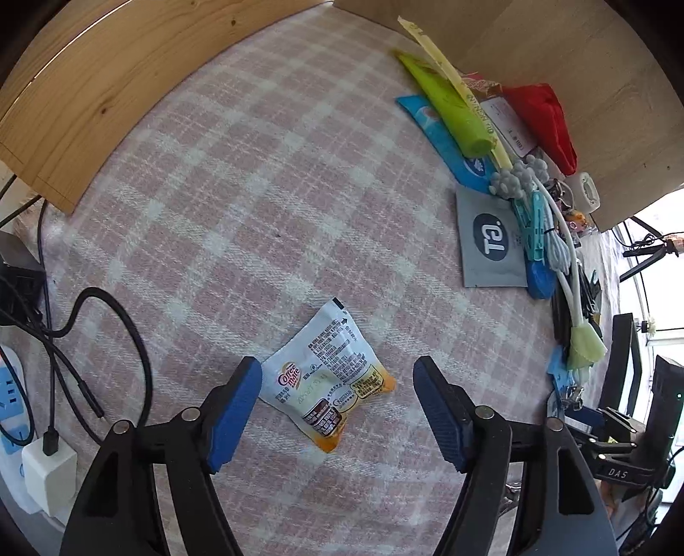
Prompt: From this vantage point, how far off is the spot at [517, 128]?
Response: 182 mm

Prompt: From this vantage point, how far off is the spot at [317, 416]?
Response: 118 mm

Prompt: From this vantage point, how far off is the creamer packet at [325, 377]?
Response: 121 mm

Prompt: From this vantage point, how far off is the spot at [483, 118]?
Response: 160 mm

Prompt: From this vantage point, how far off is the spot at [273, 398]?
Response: 114 mm

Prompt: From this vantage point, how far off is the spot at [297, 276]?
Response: 127 mm

